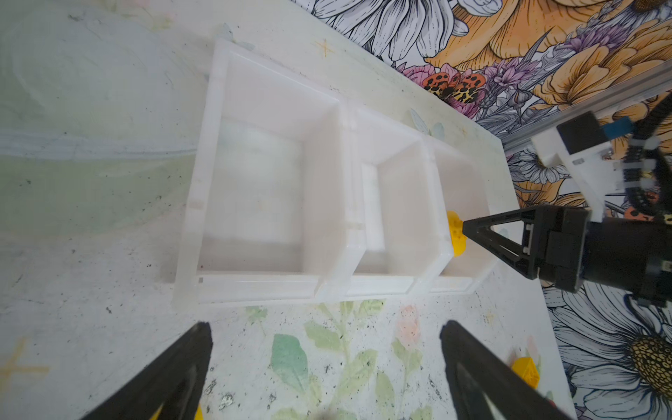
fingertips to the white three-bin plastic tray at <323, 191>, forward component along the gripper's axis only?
roughly 0.150m
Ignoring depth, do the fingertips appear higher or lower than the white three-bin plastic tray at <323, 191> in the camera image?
lower
